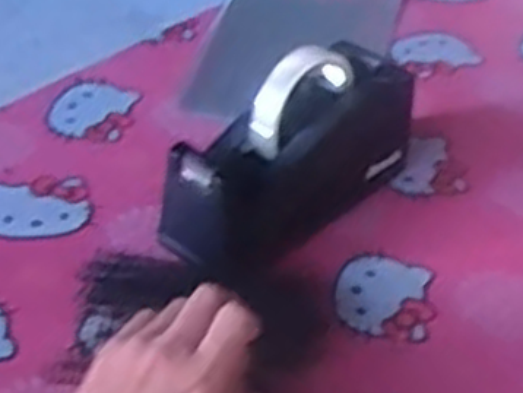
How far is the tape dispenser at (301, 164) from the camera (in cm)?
75.6
